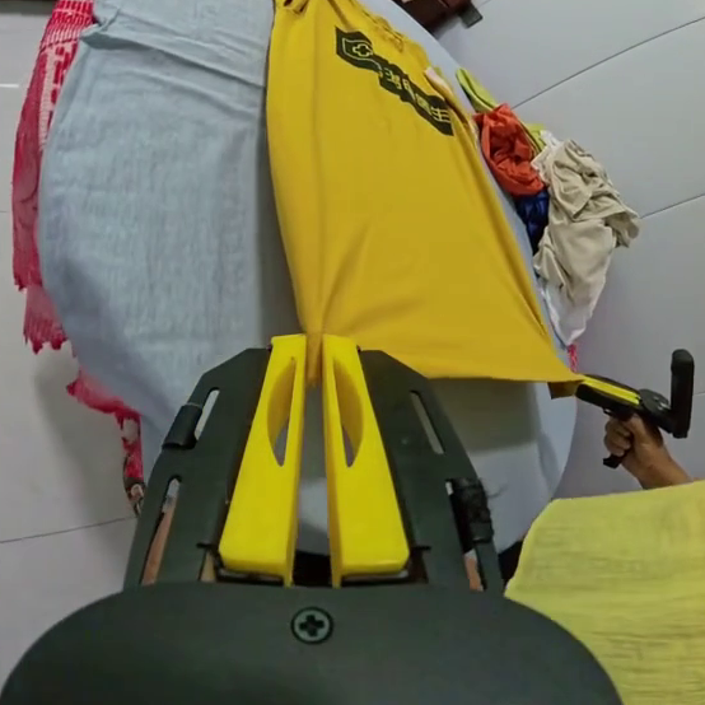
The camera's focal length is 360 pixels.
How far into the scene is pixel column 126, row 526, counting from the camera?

About 768 mm.

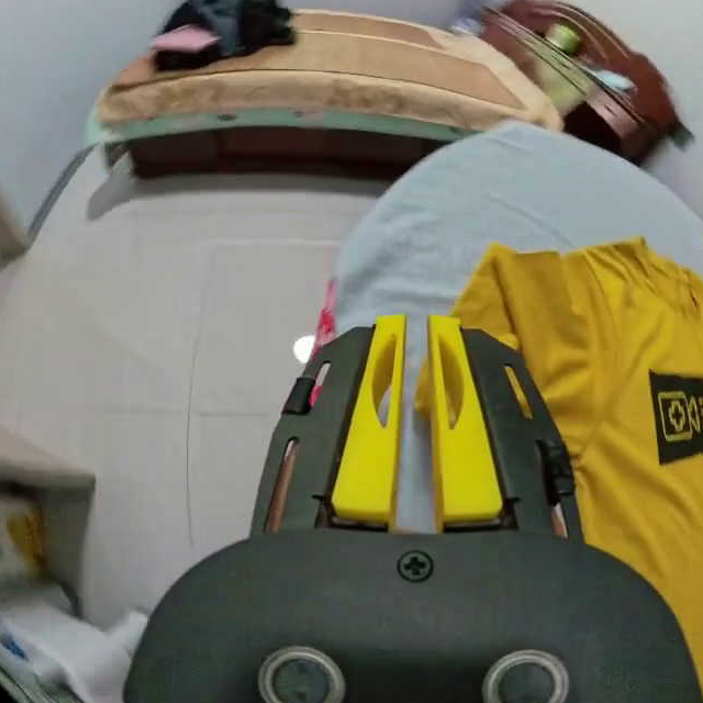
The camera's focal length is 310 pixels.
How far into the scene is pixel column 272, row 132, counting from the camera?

About 1182 mm.

